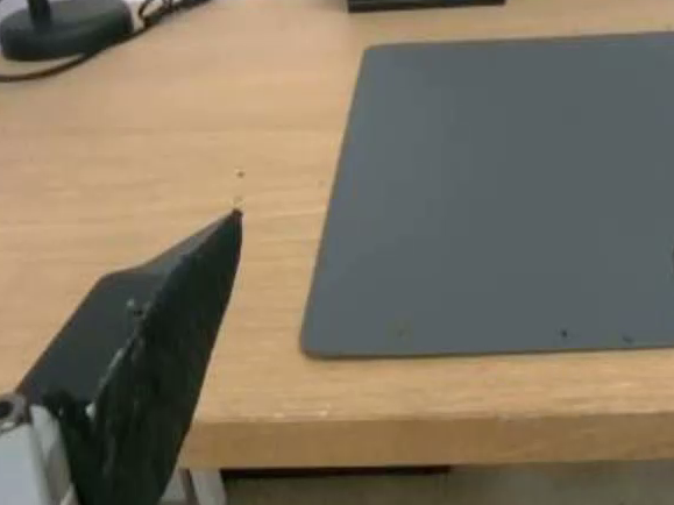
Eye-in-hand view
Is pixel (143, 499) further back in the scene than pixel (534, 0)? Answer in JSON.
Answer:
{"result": false}
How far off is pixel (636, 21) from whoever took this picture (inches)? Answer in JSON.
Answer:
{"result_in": 22.9}
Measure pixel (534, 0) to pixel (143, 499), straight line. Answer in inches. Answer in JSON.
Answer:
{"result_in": 28.0}
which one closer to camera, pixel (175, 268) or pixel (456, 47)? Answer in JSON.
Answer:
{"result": "pixel (175, 268)"}
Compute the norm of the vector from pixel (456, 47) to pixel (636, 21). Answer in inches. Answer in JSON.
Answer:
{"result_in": 8.2}
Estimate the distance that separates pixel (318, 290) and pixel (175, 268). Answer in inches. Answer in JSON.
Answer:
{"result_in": 7.8}
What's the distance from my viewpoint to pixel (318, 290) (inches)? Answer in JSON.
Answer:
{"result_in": 11.9}
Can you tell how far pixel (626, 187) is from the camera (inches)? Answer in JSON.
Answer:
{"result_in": 13.2}
